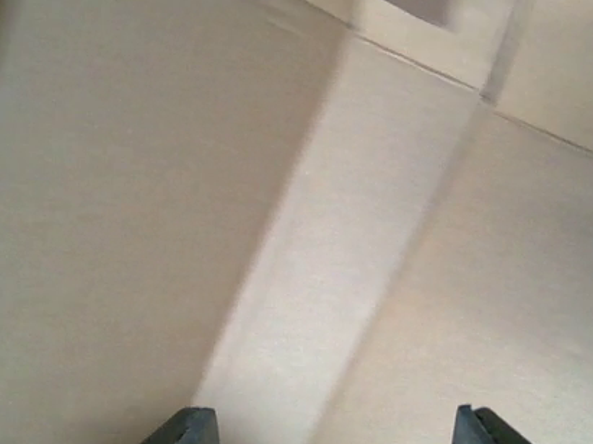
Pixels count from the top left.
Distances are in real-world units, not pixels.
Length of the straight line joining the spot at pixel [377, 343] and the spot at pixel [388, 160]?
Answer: That's roughly 6.2 centimeters.
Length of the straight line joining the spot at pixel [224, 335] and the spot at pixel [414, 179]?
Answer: That's roughly 10.9 centimeters.
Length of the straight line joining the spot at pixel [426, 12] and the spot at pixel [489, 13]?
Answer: That's roughly 2.4 centimeters.
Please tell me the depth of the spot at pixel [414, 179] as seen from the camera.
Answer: I'd estimate 18.4 centimeters.
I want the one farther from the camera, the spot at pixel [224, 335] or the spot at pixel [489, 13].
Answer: I'd go with the spot at pixel [224, 335].
